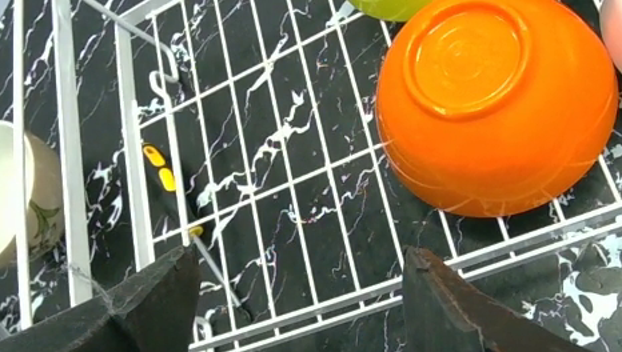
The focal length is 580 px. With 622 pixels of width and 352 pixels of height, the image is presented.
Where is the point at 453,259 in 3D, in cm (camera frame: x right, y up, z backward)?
(7.6, -4.4, -30.5)

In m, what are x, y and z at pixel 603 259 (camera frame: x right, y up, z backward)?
(0.150, -0.043, -0.290)

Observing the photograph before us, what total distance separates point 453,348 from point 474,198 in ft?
0.59

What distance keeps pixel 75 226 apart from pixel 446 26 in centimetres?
22.3

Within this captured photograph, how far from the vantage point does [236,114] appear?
0.42 meters

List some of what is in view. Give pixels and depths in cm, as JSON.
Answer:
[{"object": "orange bowl", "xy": [494, 94], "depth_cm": 23.6}]

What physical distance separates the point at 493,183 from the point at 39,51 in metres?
0.47

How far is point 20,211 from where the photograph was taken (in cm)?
29.1

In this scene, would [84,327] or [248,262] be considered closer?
[84,327]

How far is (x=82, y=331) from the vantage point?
88 millimetres

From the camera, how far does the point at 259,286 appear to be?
1.248 feet

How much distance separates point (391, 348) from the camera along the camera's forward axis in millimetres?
329

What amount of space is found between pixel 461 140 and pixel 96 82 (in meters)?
0.37

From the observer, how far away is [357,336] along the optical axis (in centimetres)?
34.1

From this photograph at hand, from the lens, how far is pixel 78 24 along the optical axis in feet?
1.78

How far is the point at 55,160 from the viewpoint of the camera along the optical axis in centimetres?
44.9

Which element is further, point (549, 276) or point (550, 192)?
point (549, 276)

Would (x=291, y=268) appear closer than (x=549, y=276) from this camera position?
No
